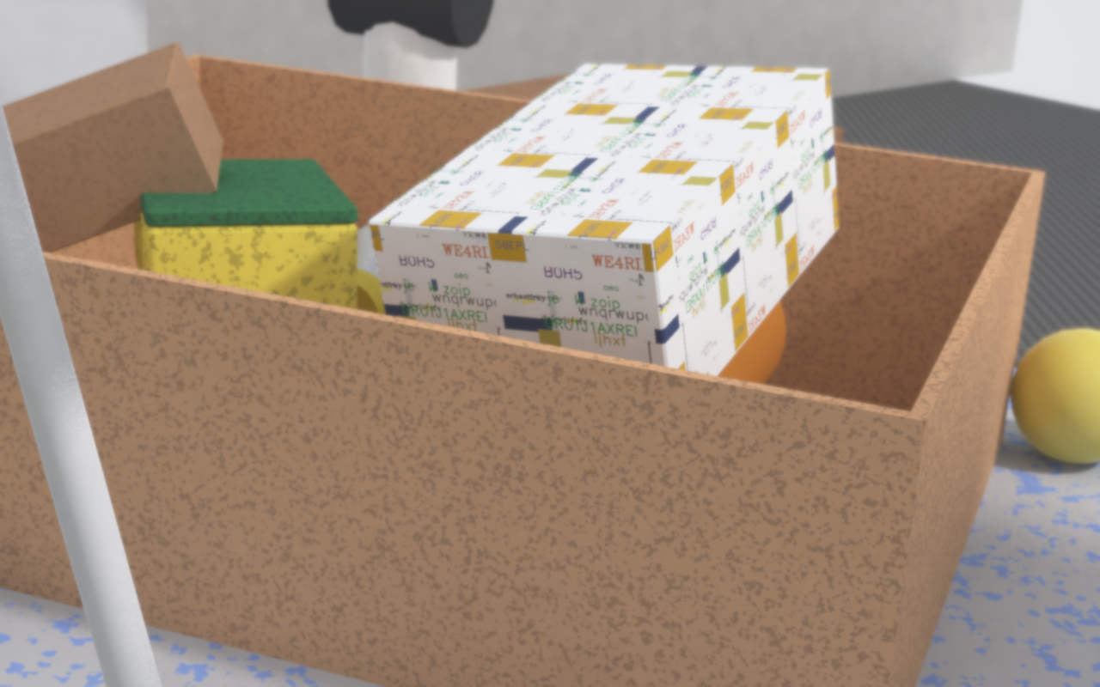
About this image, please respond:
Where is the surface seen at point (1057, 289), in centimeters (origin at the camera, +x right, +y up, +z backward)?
(103.5, 11.0, -360.8)

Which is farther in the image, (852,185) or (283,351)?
(852,185)

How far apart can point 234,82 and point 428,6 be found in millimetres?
164

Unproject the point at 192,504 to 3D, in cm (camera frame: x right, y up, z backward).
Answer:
(-11.2, -5.0, -55.4)

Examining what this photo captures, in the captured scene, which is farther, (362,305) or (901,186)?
(901,186)

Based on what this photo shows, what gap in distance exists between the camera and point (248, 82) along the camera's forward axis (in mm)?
840

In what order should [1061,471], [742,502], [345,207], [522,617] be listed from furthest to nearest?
[1061,471] → [345,207] → [522,617] → [742,502]

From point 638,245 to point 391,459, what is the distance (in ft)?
0.316

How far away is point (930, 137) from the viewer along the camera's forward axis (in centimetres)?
485.2

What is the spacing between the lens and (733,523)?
489 mm

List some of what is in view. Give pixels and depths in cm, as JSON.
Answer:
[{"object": "ball", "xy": [1060, 396], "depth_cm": 72.0}]

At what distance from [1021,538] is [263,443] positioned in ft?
0.997

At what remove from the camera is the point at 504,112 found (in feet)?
2.619

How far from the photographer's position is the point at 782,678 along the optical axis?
499mm

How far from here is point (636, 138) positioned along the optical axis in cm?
59.4

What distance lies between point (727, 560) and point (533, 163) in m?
0.160

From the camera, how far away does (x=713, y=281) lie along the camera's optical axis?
555mm

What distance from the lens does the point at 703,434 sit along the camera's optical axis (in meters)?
0.484
